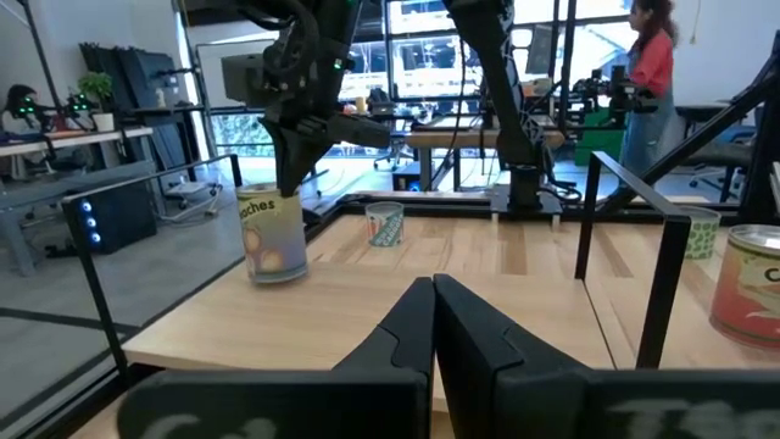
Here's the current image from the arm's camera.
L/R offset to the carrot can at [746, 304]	right by 32 cm
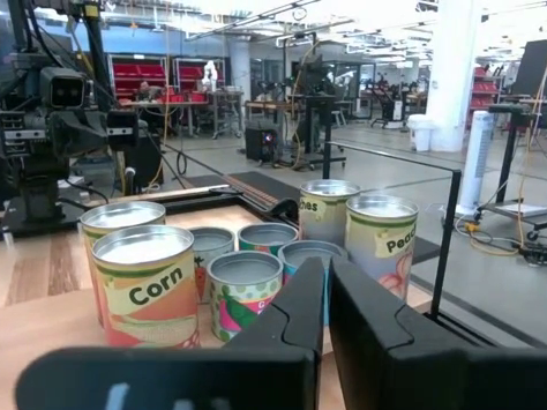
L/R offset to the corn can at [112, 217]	left by 16 cm
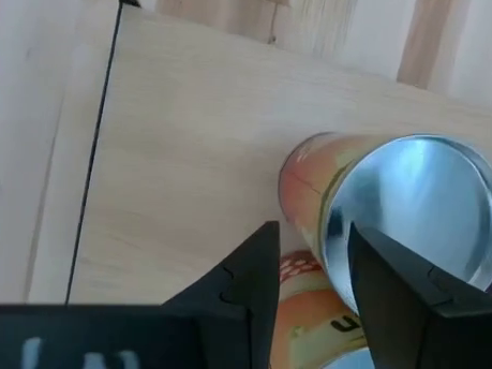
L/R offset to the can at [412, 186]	right by 3 cm
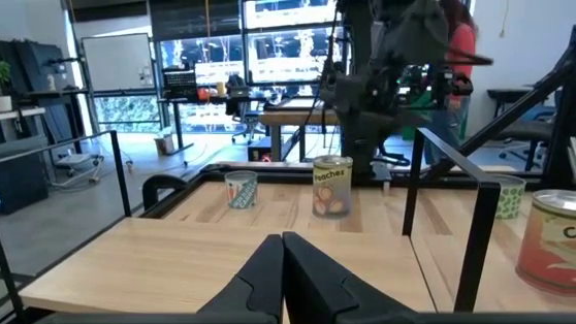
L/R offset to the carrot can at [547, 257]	right by 32 cm
